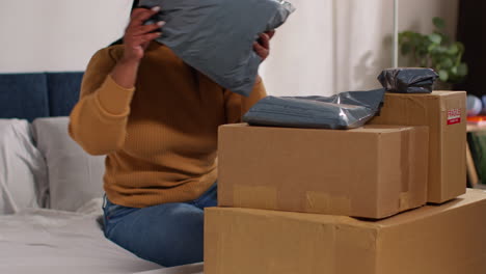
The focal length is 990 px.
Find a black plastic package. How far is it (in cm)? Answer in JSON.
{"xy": [317, 110], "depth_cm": 227.4}
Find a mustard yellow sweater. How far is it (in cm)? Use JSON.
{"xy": [155, 126], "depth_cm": 277.2}
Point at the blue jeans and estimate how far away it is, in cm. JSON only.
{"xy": [161, 229], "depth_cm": 265.5}
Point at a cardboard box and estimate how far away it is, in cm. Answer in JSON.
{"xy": [324, 169], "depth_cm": 224.4}
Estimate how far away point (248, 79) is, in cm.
268.9
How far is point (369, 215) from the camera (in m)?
2.200
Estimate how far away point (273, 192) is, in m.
2.298
